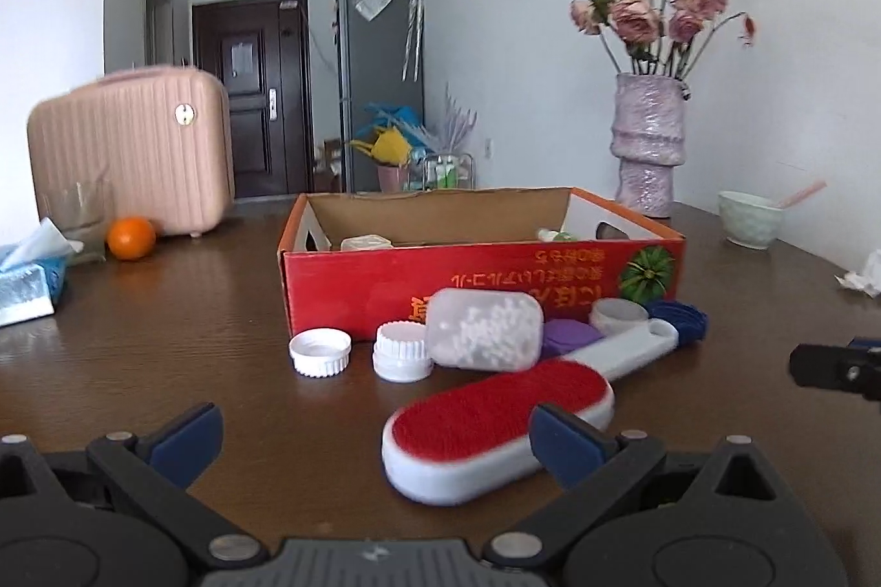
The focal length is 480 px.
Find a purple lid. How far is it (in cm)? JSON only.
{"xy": [572, 335], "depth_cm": 31.3}
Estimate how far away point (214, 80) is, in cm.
59.6
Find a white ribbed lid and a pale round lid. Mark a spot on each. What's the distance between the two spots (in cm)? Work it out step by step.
White ribbed lid: pixel (403, 352), depth ≈ 29.9 cm
Pale round lid: pixel (618, 313), depth ≈ 32.8 cm
Gap in the image plane ≈ 16.5 cm
Depth gap = 32.8 - 29.9 = 2.9 cm
Total distance = √(gap in the image plane² + depth gap²) = √(16.5² + 2.9²) = 16.8 cm
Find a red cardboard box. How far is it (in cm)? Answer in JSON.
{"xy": [477, 275], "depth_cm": 34.0}
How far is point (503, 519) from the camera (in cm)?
19.1
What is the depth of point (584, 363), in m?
0.27
